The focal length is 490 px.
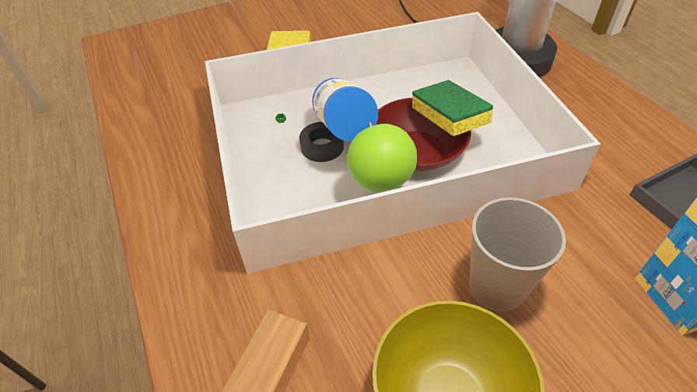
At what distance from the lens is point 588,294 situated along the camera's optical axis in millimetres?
496

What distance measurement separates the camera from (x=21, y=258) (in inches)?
66.13

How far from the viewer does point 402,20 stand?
2.815 feet

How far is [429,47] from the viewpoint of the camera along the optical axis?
74.0 cm

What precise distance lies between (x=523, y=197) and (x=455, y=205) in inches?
3.51

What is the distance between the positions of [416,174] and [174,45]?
492mm

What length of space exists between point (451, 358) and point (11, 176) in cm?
207.8

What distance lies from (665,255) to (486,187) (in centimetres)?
17.6

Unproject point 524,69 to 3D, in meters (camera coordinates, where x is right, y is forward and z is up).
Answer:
(0.227, 0.633, 0.163)

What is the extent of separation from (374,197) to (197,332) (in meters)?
0.22

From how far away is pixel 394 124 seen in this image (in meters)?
0.65

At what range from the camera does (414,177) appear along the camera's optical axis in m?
0.61

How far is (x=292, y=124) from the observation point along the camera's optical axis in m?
0.68

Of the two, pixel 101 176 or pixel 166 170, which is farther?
pixel 101 176

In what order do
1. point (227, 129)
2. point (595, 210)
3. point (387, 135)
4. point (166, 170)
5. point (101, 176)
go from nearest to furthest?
point (387, 135) → point (595, 210) → point (166, 170) → point (227, 129) → point (101, 176)

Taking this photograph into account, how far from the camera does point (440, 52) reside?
75.3 centimetres

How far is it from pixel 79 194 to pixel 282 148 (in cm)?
154.0

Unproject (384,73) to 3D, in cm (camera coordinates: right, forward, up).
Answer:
(5.5, 75.1, 18.8)

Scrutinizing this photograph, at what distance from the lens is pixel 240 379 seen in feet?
1.37

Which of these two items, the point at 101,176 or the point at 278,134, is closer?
the point at 278,134

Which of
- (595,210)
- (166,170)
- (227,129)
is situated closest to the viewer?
(595,210)

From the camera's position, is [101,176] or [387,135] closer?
[387,135]

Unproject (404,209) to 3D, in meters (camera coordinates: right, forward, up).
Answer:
(0.059, 0.519, -0.014)
